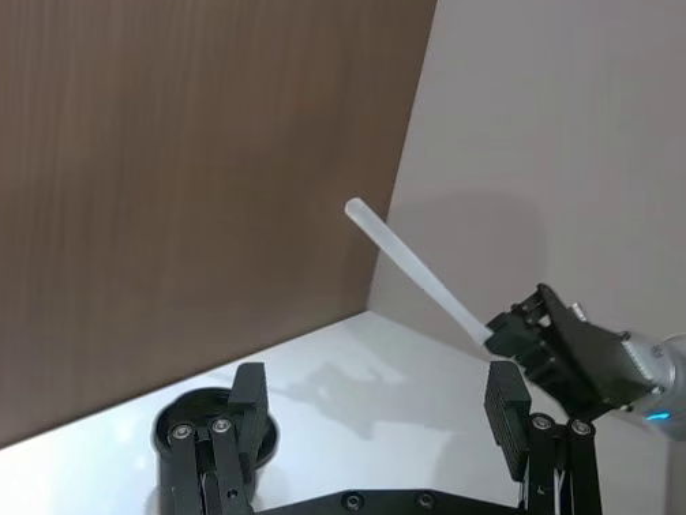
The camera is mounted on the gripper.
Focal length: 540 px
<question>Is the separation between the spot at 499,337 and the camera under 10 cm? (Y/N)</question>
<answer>N</answer>
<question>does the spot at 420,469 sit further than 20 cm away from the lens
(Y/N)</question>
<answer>Y</answer>
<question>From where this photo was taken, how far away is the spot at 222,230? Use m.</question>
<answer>around 0.594 m</answer>
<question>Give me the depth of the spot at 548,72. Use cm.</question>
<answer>around 72.7 cm</answer>
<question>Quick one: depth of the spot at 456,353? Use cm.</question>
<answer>around 87.1 cm</answer>
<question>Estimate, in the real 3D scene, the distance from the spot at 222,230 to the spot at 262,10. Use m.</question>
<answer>around 0.229 m</answer>
